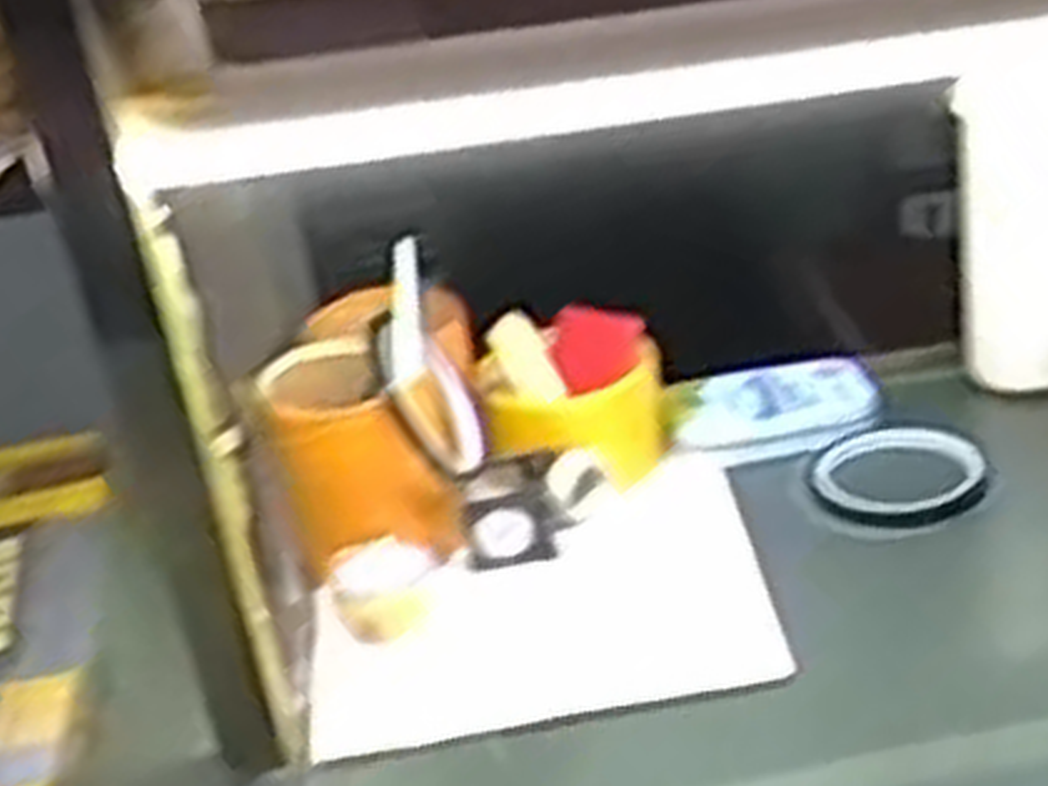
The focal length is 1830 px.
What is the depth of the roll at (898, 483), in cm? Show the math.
Endpoints: (806, 477), (990, 477)
Physical size: about 9.4 cm
Apparent size = 990 - 806 = 184 px
Depth = focal length * physical size / apparent size = 1830 * 9.4 / 184 = 93.5 cm
